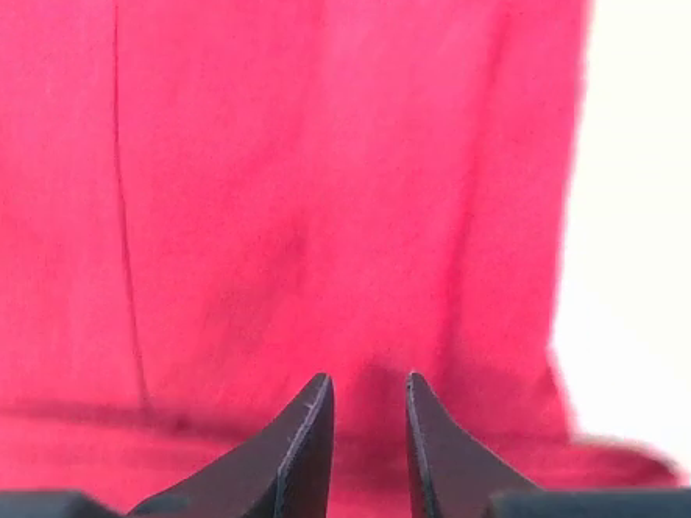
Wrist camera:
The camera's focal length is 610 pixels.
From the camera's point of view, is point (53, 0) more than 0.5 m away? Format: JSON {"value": false}
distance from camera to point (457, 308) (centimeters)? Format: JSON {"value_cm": 17.5}
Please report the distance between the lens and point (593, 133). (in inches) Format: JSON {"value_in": 7.3}
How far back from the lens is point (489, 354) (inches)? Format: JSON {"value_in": 6.8}
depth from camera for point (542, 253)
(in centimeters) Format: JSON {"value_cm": 17.9}
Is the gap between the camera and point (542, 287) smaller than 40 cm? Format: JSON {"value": true}
